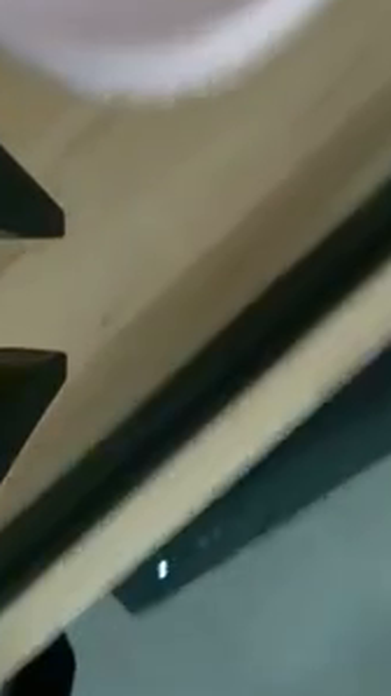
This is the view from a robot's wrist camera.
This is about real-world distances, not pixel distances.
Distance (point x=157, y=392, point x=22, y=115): 12 cm
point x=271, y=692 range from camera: 133 cm
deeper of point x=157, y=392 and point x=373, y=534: point x=373, y=534
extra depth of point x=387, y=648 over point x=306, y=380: 103 cm
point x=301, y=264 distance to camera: 29 cm
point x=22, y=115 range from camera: 27 cm
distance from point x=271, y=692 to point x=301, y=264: 119 cm
